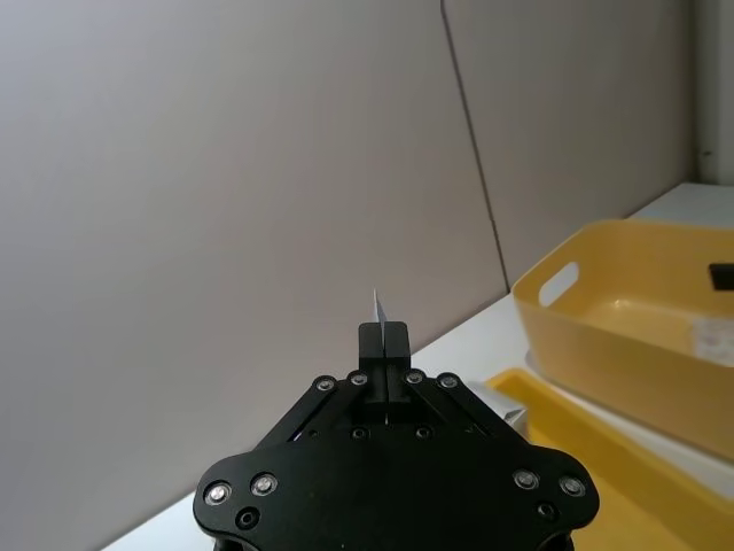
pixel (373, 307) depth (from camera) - 59.4 cm
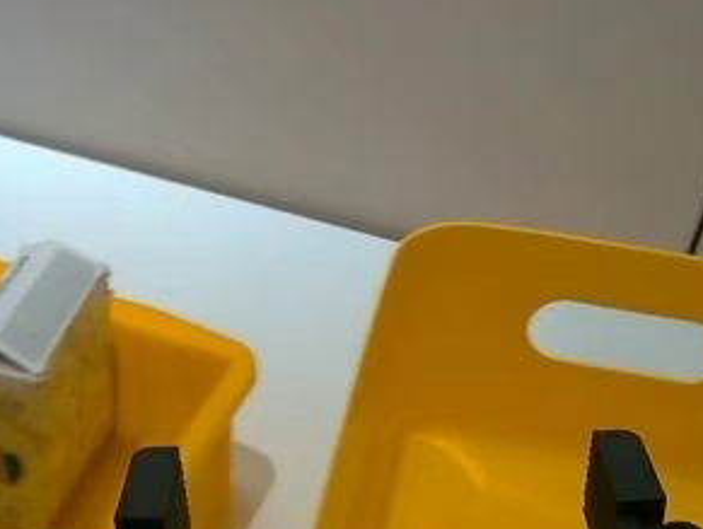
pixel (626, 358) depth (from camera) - 48.4 cm
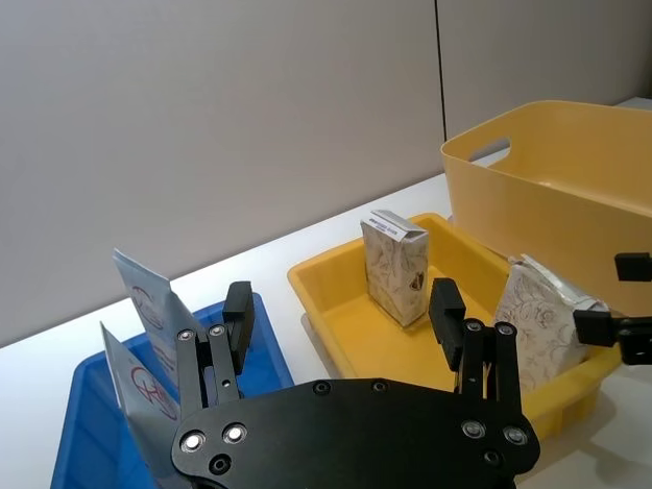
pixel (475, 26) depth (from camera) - 58.8 cm
